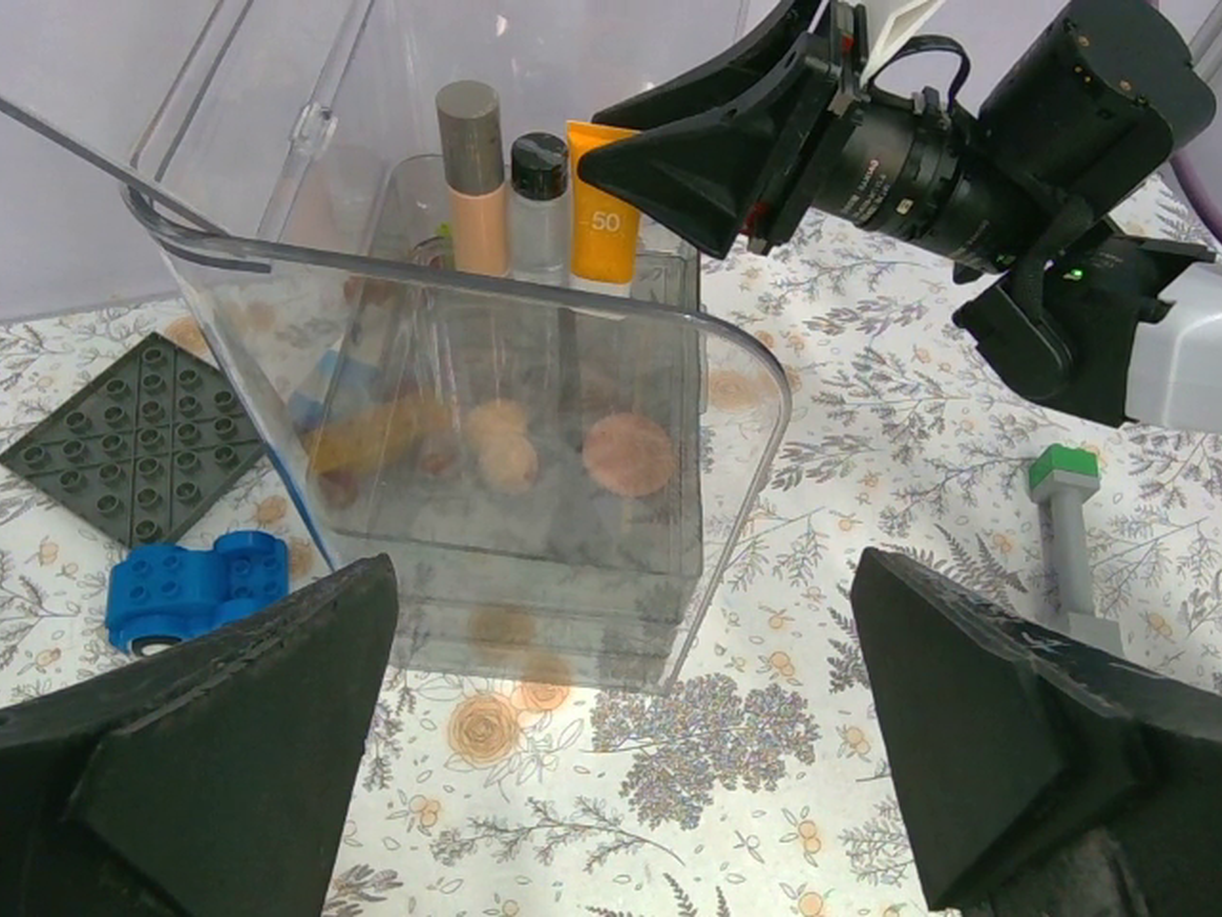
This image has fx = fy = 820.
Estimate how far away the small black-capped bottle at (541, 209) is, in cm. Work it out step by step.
Real span ≈ 3.2 cm
Opposite edges: (508, 209), (569, 209)
Apparent span = 569 - 508 = 61 px
Depth = focal length × real span / apparent span = 820 × 3.2 / 61 = 43.0 cm
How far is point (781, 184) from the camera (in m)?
0.354
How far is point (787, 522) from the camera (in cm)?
54.7
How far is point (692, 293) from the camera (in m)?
0.437
